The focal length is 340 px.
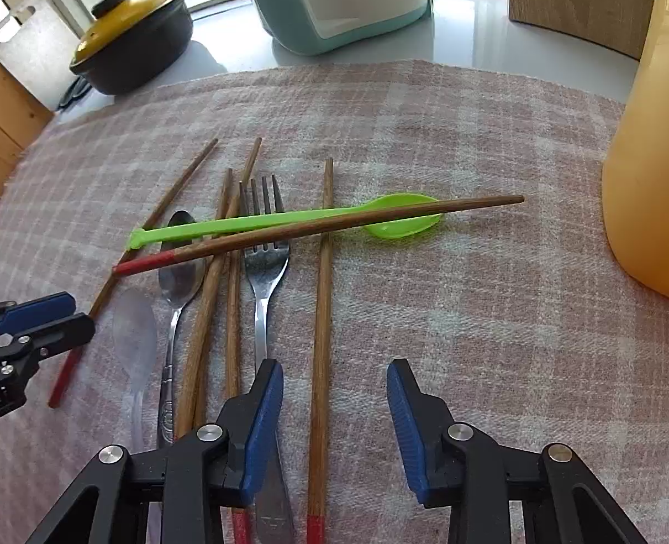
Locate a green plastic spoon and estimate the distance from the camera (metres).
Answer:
(286, 220), 0.158 metres

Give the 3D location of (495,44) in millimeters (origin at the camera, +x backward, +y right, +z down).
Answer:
(-213, 133, -190)

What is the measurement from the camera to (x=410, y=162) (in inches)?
6.81

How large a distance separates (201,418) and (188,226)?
0.097 meters

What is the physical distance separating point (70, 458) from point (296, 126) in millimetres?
263

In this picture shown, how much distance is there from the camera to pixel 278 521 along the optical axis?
0.115 metres

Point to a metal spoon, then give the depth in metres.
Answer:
(178, 272), 0.172 metres

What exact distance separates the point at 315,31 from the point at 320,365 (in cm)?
21.4

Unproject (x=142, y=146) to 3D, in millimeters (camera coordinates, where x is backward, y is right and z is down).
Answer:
(-240, -162, -107)

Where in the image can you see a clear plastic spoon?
(135, 332)

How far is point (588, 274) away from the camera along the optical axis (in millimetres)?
129

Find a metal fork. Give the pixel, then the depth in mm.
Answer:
[262, 266], 164 mm

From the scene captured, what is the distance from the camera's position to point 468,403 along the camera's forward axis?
12.1cm

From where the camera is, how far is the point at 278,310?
155 millimetres

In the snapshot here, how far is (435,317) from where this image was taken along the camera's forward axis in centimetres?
13.8

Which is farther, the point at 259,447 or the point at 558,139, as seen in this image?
the point at 558,139

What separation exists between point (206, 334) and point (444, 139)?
0.164 m

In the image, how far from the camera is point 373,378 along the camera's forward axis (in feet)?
0.439

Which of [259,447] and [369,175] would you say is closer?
[259,447]

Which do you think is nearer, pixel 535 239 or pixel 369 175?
pixel 535 239

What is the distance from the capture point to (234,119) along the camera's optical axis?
0.221 m
